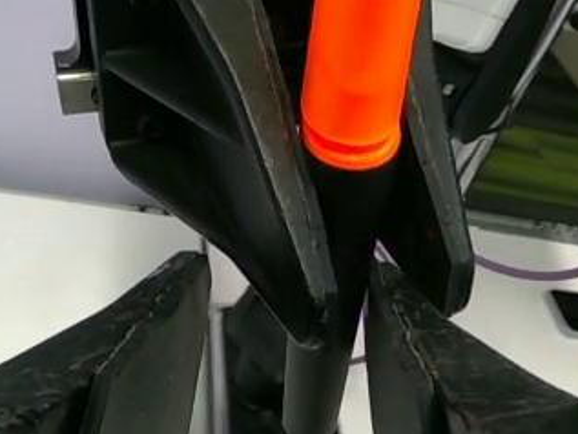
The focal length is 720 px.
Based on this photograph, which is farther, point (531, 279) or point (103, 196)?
point (531, 279)

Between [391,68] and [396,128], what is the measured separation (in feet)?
0.041

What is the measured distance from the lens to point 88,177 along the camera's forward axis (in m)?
0.878

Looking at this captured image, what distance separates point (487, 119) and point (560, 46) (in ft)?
11.726

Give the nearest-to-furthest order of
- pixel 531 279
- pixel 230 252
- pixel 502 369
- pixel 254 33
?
pixel 502 369 < pixel 254 33 < pixel 230 252 < pixel 531 279

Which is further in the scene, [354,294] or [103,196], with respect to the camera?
[103,196]

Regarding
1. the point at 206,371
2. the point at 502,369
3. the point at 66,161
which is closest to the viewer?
the point at 502,369

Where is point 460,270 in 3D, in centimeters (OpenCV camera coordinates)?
(2.9, 0.9, 12.1)

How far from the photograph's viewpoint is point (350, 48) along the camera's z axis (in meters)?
0.101

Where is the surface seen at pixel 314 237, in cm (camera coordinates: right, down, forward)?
(0.4, 0.3, 11.6)

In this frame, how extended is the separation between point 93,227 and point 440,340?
76.2 centimetres

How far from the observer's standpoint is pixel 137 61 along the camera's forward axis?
0.505 feet

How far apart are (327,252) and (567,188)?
9.665 feet

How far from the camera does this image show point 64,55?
0.175 meters

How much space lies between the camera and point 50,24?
73.5 centimetres

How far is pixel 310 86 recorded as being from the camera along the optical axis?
110mm

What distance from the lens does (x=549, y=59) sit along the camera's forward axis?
3818mm

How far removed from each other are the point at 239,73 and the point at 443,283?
0.050 meters

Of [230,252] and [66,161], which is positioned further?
[66,161]

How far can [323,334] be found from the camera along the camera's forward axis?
121mm

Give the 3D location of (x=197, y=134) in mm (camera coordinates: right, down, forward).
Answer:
(-20, -18, 155)

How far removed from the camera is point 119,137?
16.6 centimetres

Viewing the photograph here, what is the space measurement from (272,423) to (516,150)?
251.0 centimetres
